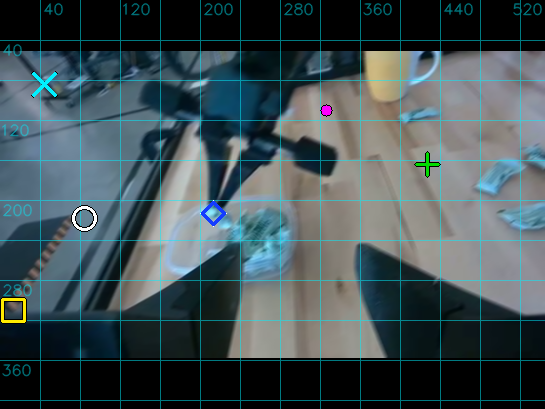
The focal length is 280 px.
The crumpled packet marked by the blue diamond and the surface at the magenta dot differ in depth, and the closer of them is the crumpled packet marked by the blue diamond.
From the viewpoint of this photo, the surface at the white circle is 6.4 ft away.
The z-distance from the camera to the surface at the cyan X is 11.8 ft.
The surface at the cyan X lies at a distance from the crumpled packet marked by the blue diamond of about 15.5 ft.
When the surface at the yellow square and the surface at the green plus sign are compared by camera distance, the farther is the surface at the yellow square.
